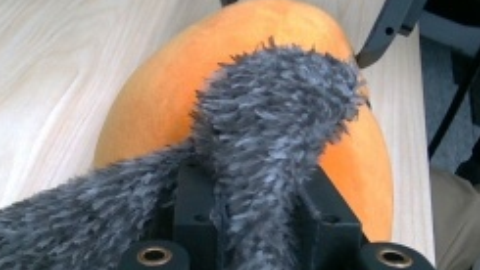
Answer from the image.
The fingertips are 0.105 meters off the work surface.
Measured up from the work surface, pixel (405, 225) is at 0.000 meters.
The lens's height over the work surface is 0.200 meters.
